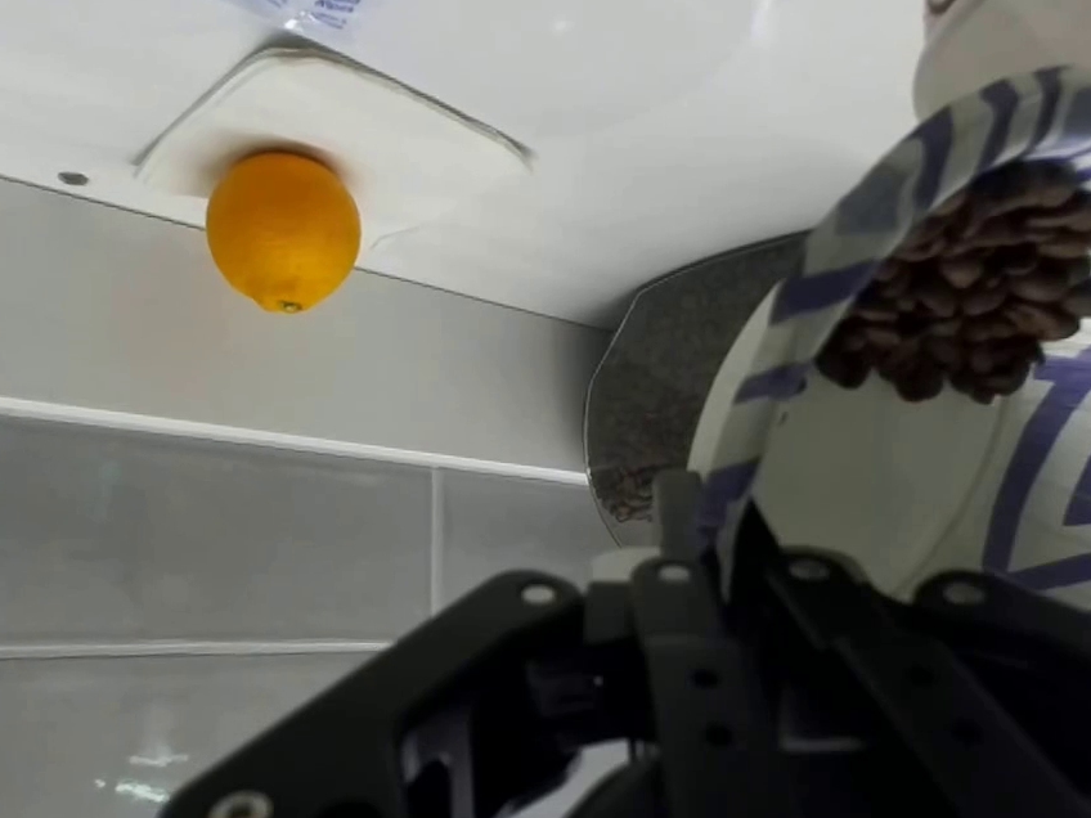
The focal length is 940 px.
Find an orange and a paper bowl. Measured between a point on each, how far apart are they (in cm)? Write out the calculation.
Orange: pixel (283, 216), depth ≈ 37.9 cm
Paper bowl: pixel (1010, 486), depth ≈ 18.9 cm
Difference across the image ≈ 21.6 cm
Depth difference = 37.9 − 18.9 = 19.0 cm
Straight-line distance = √(difference across the image² + depth difference²) = √(21.6² + 19.0²) = 28.8 cm
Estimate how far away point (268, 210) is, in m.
0.378
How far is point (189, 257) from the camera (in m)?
0.455
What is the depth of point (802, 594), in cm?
12.2
